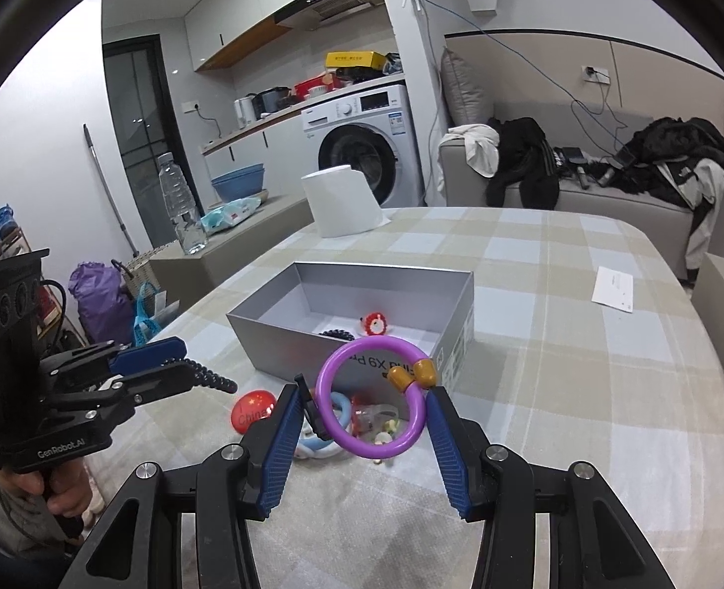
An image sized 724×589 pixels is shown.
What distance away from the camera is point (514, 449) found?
152mm

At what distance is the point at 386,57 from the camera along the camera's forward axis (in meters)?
1.214

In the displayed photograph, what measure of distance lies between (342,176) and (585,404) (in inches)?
19.39

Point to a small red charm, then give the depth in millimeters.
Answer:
(375, 324), 271 millimeters

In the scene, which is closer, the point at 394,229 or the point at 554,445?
the point at 554,445

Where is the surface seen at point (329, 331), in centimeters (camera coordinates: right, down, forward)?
(-3.0, 3.3, 27.4)

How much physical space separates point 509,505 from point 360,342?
90mm

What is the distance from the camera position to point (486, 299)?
29.2cm

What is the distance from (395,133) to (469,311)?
133.4 cm

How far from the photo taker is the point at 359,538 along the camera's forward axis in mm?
126

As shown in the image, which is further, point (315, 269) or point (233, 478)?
point (315, 269)

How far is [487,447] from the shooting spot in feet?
0.245

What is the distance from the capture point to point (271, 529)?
0.447 feet

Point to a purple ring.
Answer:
(373, 399)

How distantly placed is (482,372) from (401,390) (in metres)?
0.120

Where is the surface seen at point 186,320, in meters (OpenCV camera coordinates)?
(-0.259, 0.035, 0.398)

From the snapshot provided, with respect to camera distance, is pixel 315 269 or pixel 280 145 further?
pixel 280 145

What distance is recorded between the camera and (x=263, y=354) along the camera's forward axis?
0.245 m

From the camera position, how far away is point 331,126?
1.412m
